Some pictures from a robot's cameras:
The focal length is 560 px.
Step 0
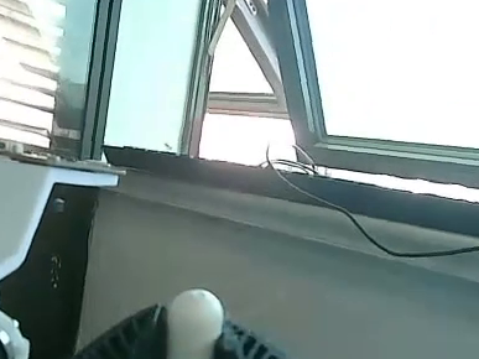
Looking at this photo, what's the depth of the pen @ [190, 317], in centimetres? 12.1 centimetres.
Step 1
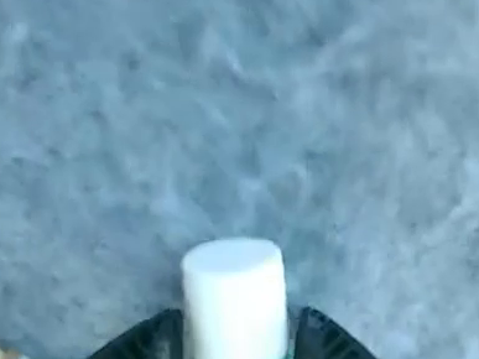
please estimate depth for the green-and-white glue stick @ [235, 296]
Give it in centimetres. 10.1 centimetres.
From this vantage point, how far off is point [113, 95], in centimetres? 11.0 centimetres.
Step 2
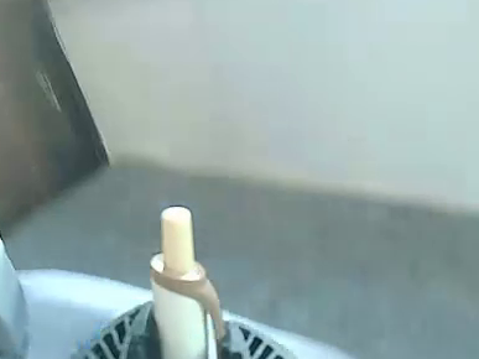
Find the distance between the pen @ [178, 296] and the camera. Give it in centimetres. 11.5 centimetres.
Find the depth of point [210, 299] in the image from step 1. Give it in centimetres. 10.2 centimetres.
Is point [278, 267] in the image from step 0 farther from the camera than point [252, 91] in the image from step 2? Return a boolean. False
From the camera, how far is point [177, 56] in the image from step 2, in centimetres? 62.6 centimetres.
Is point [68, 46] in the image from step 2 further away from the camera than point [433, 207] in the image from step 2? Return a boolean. True
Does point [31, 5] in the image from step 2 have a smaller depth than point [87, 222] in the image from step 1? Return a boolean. False
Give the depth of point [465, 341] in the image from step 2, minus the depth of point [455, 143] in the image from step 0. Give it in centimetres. -41.0 centimetres.
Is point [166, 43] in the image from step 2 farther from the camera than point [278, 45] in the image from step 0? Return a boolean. False
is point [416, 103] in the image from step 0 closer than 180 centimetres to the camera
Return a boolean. True
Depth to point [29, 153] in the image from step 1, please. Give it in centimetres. 11.2 centimetres.
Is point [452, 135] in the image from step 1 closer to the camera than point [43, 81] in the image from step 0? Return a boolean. True
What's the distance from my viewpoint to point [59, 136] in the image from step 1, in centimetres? 11.2 centimetres.
